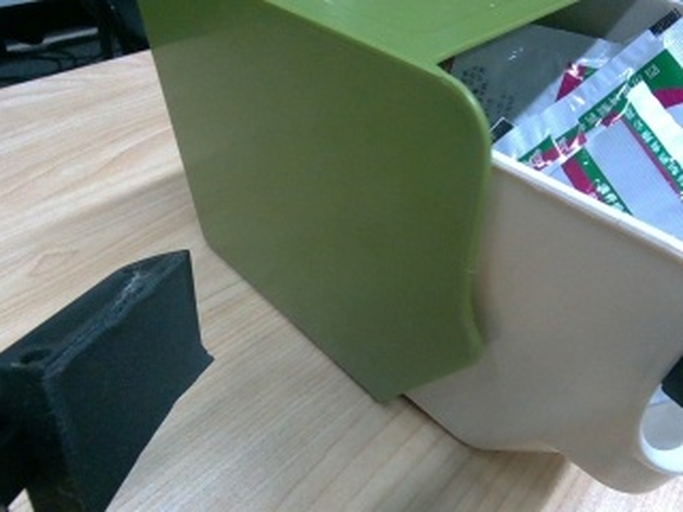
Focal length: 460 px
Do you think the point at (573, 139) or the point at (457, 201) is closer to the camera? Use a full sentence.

Of the point at (573, 139) and the point at (457, 201), the lower depth value goes to the point at (457, 201).

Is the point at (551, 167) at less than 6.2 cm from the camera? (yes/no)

No.

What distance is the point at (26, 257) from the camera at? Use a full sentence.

Looking through the camera, the point at (26, 257) is about 22.6 cm away.

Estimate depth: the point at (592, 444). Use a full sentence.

From where the picture was taken, the point at (592, 444) is about 9.4 cm away.

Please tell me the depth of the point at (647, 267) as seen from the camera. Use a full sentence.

The distance from the camera to the point at (647, 267) is 6.5 cm.

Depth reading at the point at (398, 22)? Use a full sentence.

From the lens, the point at (398, 22) is about 9.8 cm away.

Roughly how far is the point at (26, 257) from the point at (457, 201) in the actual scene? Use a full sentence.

The estimated distance from the point at (457, 201) to the point at (26, 257) is 21.7 cm.

